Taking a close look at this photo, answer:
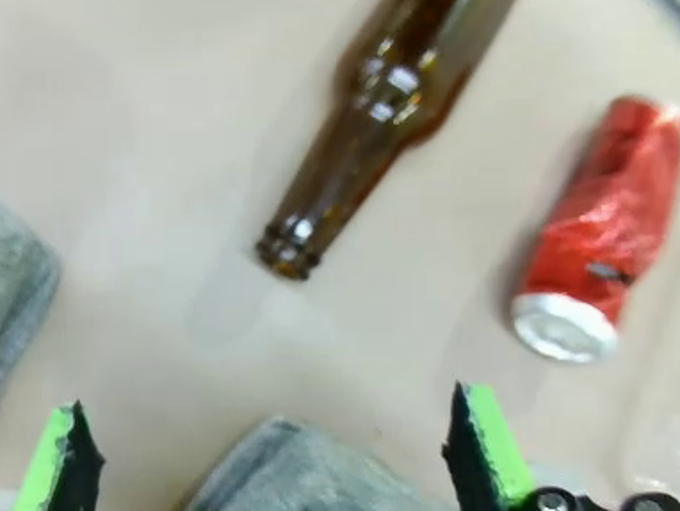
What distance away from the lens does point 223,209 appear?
0.278 metres

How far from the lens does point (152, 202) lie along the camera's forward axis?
27.0 centimetres

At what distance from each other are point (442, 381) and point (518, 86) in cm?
15.6

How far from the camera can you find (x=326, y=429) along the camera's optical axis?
281 mm

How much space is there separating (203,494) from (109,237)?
0.115m

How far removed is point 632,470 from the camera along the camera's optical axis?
1.061ft

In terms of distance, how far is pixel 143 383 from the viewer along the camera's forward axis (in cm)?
26.1

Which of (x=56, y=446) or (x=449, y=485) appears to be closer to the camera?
(x=56, y=446)

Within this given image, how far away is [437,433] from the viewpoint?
29.4 centimetres

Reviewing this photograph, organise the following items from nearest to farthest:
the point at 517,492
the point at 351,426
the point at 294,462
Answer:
the point at 517,492, the point at 294,462, the point at 351,426

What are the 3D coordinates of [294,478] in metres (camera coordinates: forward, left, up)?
(0.251, 0.017, -0.089)

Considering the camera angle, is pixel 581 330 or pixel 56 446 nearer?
pixel 56 446

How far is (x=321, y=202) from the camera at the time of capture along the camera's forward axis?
0.829ft

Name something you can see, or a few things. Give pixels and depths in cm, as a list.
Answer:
- brown bottle (394, 86): 25.7 cm
- CAN basket (235, 492): 24.4 cm
- red can (599, 228): 27.7 cm

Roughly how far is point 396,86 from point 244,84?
0.072 meters

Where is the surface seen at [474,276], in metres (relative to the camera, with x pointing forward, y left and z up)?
(0.307, -0.065, -0.010)

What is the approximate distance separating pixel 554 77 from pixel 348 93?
0.451 ft

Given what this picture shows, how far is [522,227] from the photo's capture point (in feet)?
1.042
